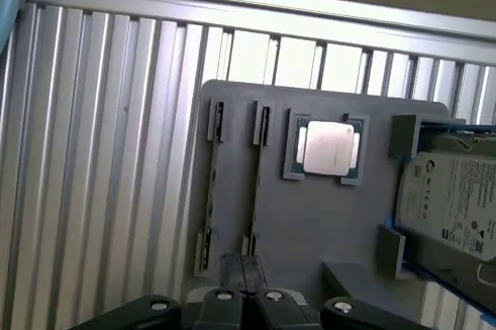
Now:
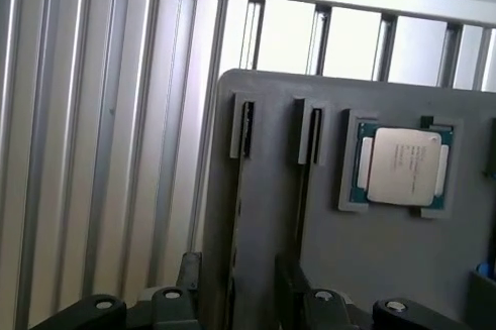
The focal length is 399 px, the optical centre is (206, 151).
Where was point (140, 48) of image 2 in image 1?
[147, 65]
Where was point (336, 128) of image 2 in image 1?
[282, 121]
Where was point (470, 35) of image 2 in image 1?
[378, 57]
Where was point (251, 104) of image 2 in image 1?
[221, 104]
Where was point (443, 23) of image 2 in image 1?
[359, 49]
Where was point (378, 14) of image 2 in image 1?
[314, 42]
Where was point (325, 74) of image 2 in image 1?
[276, 83]
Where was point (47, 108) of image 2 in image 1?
[81, 106]
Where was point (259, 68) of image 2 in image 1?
[229, 79]
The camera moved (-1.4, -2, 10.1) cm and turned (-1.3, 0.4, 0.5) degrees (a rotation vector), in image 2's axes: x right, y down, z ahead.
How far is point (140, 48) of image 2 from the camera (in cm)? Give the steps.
In image 1: (147, 65)
Lens distortion: small
Corrected for the turn = (147, 65) rotated by (1.3, -0.4, -0.5) degrees = (143, 56)
Parallax in y = 56 − 48 = 8 px, too small to triangulate
Depth by eye ≈ 24.1 cm
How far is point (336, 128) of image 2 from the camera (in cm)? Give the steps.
In image 1: (282, 121)
Lens distortion: small
Corrected for the turn = (282, 121) rotated by (1.3, -0.4, -0.5) degrees = (279, 111)
Parallax in x = 279 − 336 = -57 px
Pixels from centre = 279 − 206 = 73 px
Depth = (focal length × move right − pixels from centre × move ahead) / parallax = (399 × (-1.4) − 73 × 10.1) / (-57) = (-558.6 − 737.3) / (-57) = -1295.9 / (-57) = 22.7 cm
